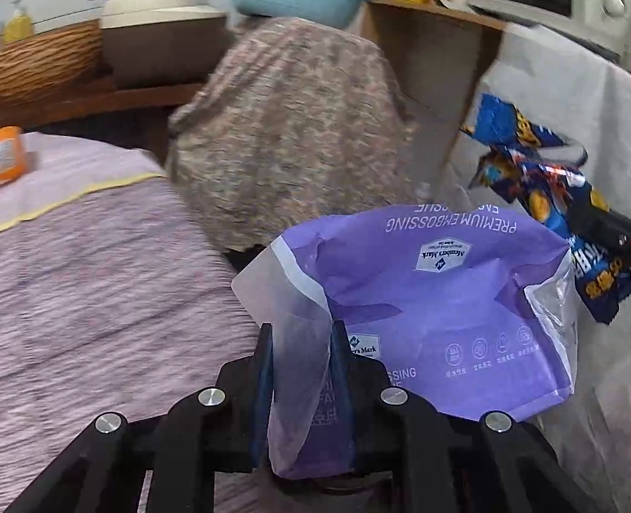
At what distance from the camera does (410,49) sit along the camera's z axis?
0.996 meters

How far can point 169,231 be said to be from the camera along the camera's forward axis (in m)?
0.245

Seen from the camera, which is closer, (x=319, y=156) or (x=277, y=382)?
(x=277, y=382)

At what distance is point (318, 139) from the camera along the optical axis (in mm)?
677

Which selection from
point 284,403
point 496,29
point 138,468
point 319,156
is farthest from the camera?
point 319,156

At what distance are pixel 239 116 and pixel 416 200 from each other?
53.8cm

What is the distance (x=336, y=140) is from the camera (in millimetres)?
684

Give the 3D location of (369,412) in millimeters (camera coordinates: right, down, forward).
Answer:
(13, 38, 77)

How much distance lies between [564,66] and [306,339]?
54.0cm

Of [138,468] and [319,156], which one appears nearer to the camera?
[138,468]

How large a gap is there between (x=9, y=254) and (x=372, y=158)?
712mm

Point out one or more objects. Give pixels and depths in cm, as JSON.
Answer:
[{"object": "bench", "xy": [24, 317], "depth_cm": 16.1}, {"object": "purple bag", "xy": [437, 312], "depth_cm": 13.6}]

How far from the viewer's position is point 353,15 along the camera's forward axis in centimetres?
64.8

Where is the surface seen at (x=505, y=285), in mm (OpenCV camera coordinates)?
(89, 14, 143)

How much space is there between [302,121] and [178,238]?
19.16 inches

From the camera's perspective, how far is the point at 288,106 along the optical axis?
61.9 cm

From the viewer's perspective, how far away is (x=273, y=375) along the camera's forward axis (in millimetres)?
109

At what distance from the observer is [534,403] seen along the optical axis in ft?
0.405
